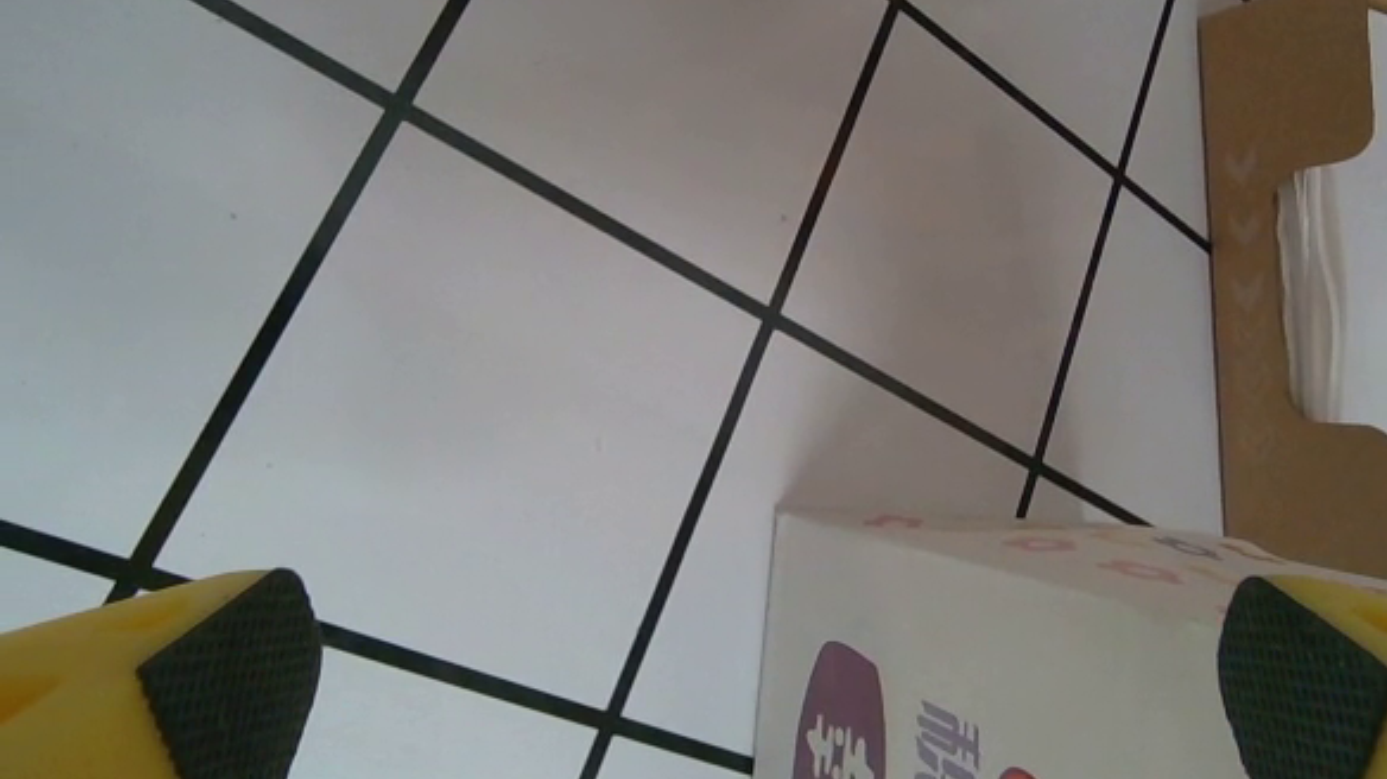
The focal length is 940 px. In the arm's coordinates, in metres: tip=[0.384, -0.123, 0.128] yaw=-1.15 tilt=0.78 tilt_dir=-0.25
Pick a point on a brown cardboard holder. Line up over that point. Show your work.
Brown cardboard holder: pixel (1286, 58)
Spot straight below the gripper: (461, 499)
Error right in the image ≈ 0.247 m
Error up in the image ≈ 0.131 m
Image right, in the arm's axes = (cos(yaw), sin(yaw)) = (cos(-1.15), sin(-1.15)) = (0.408, -0.913)
Image up, in the arm's axes = (-sin(yaw), cos(yaw)) = (0.913, 0.408)
Move = error right * image right + error up * image up = 0.247 * (0.408, -0.913) + 0.131 * (0.913, 0.408) = (0.220, -0.172) m
New position = tip + move = (0.384, -0.123) + (0.220, -0.172) = (0.604, -0.295) m
Length of the move = sqrt(0.220^2 + (-0.172)^2) = 0.279 m
Already lined up (within 0.02 m)? 0.279 >= 0.02, so no
